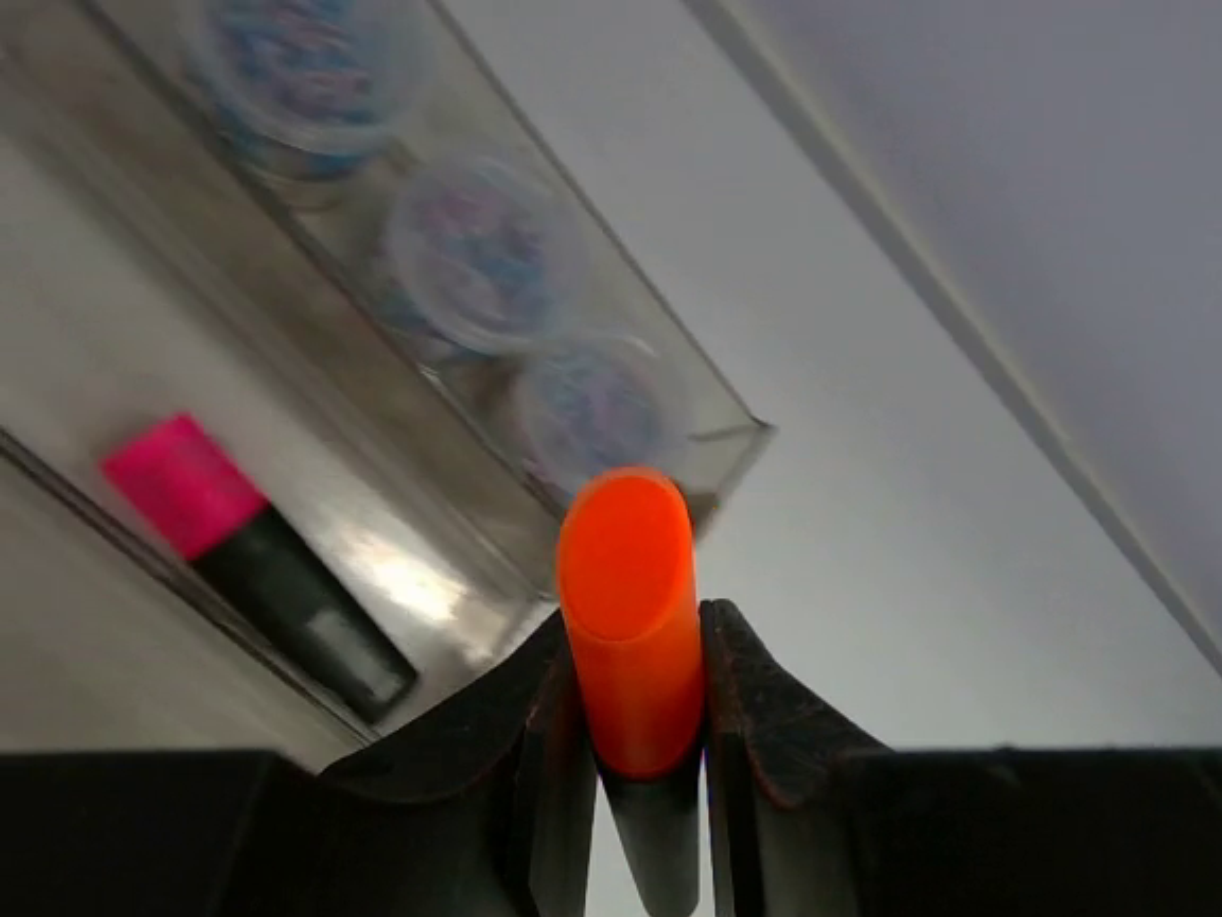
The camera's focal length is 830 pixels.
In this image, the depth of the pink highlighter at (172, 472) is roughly 22.0 cm.
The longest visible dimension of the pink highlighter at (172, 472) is 10.2 cm.
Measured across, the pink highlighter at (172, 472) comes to 2.5 cm.
